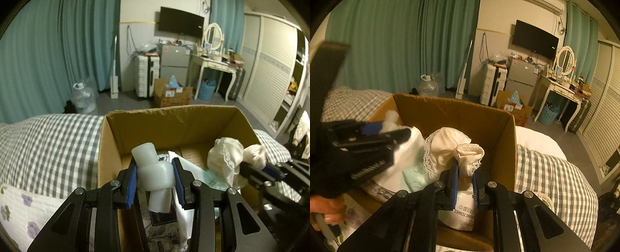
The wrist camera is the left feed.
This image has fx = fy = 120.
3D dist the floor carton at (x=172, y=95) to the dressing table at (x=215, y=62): 92.5 cm
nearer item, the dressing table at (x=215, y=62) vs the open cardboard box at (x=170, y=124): the open cardboard box
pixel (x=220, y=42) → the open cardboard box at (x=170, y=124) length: 228.0 cm
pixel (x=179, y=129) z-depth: 19.7 cm
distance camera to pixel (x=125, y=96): 178.1 cm
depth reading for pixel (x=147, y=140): 20.0 cm
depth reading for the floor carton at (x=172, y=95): 132.6 cm
